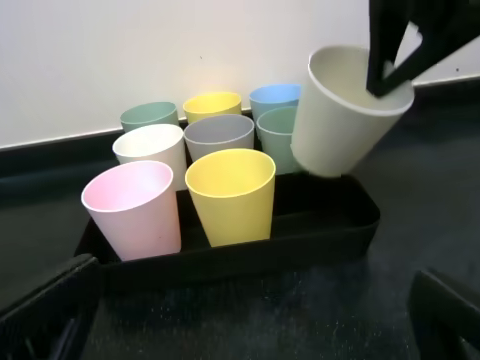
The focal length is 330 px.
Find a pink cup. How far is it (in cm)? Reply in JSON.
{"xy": [129, 209], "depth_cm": 23.6}
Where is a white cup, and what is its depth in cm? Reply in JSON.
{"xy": [345, 114], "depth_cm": 20.6}
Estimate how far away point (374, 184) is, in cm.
36.7
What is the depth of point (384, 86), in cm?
22.9
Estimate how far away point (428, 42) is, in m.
0.178
